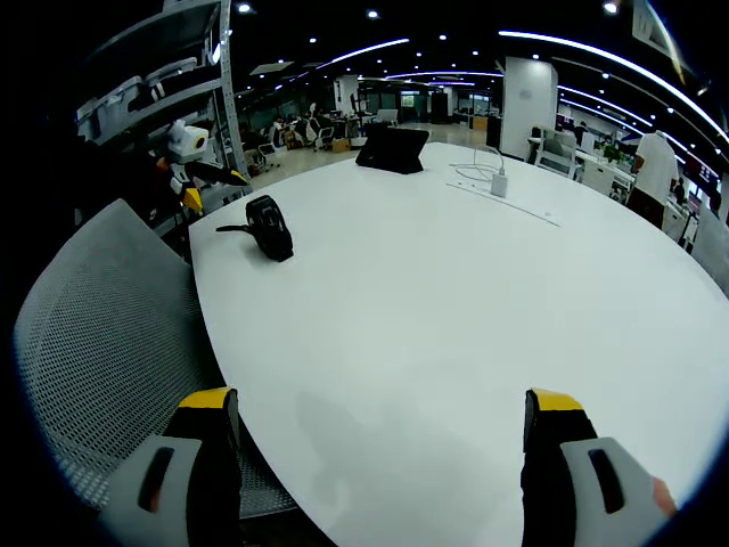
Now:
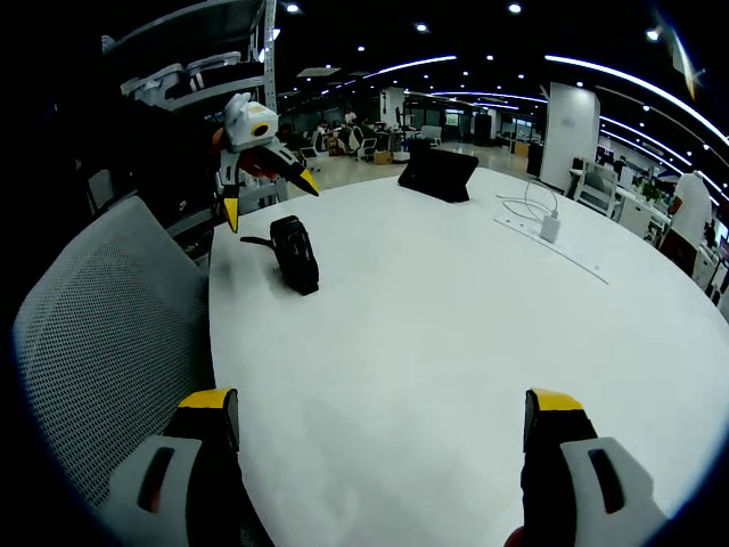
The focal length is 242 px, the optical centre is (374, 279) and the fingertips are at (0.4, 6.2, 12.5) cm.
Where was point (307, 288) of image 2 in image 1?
[284, 254]
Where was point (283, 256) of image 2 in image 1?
[259, 231]
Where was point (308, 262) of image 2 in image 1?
[281, 233]
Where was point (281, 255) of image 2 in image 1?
[258, 231]
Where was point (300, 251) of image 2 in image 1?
[274, 222]
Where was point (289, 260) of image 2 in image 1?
[265, 233]
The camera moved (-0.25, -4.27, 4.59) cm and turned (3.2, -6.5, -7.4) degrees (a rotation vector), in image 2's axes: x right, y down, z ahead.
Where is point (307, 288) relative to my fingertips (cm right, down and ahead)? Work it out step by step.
Same point in image 1: (284, 254)
Lens distortion: too large to triangulate
Estimated depth ~ 30.9 cm
Right of the camera ~ -8.7 cm
Down from the camera ~ 1.2 cm
From the fingertips = (right, down, depth) - fingertips = (-8.7, 1.2, 30.9) - (0.4, 6.2, 12.5) = (-9.1, -5.0, 18.4) cm
Between the fingers? no
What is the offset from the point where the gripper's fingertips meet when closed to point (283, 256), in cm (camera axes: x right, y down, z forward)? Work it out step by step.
Same point in image 1: (259, 231)
Lens distortion: too large to triangulate
Estimated depth ~ 30.0 cm
Right of the camera ~ -11.9 cm
Down from the camera ~ -2.9 cm
From the fingertips = (right, down, depth) - fingertips = (-11.9, -2.9, 30.0) - (0.4, 6.2, 12.5) = (-12.3, -9.1, 17.5) cm
Between the fingers? no
